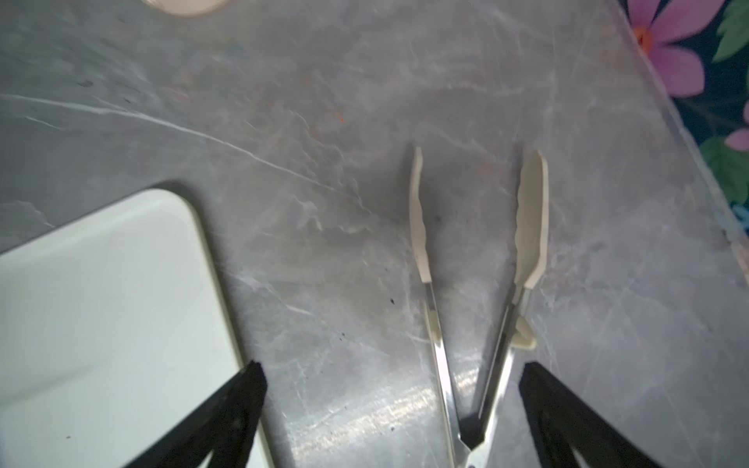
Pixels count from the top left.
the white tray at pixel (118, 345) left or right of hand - left
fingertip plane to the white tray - 9 cm
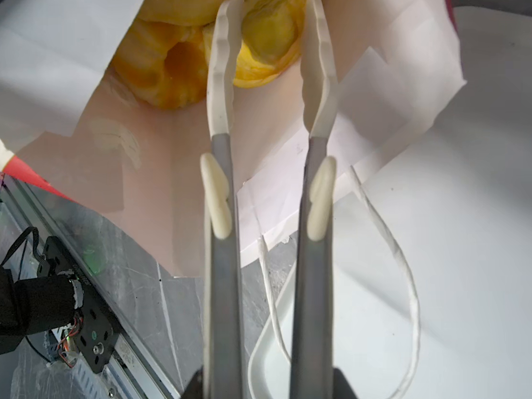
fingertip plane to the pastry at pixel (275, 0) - 13 cm
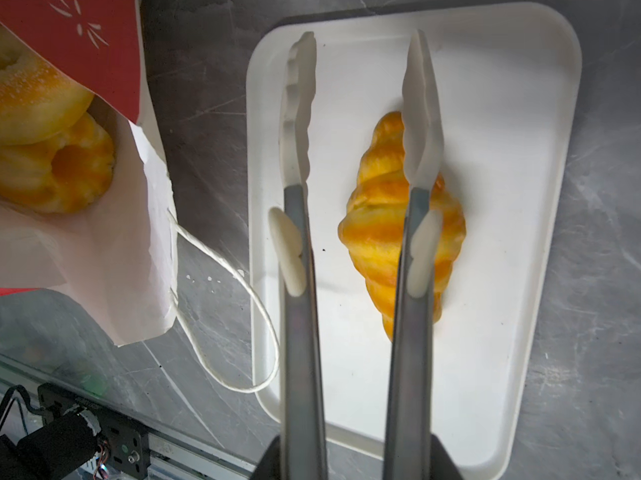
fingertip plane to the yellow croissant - 13 cm
